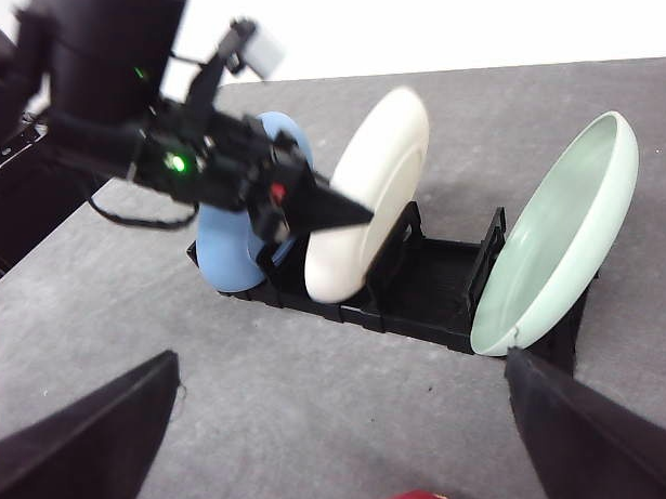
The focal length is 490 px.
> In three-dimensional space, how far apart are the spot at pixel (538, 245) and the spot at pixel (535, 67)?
37.5 cm
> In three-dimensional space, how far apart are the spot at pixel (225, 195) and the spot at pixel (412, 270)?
23.9 cm
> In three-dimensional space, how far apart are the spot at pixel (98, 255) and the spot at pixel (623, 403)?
71.3 cm
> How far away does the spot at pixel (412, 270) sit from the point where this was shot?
50.9 cm
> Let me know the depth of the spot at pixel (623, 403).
35.5 cm
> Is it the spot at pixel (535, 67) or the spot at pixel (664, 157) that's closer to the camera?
the spot at pixel (664, 157)
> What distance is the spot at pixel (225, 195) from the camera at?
33.8 cm
